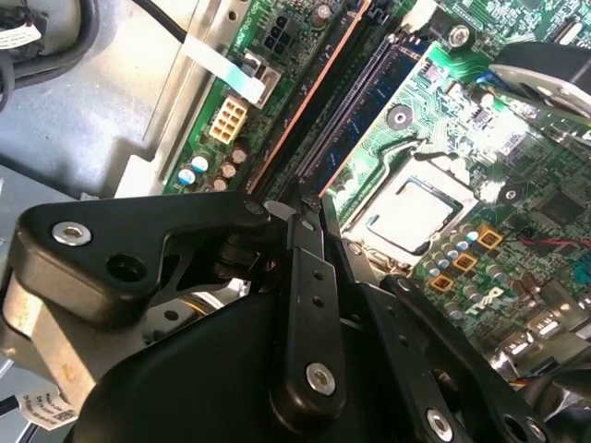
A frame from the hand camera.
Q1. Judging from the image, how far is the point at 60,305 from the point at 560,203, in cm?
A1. about 22.4 cm

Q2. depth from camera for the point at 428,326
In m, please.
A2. about 0.102 m

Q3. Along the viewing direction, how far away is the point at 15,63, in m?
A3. about 0.158 m

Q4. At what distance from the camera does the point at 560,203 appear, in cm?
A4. about 19.1 cm

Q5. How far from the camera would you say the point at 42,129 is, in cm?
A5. about 18.9 cm

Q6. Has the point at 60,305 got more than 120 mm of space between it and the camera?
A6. no

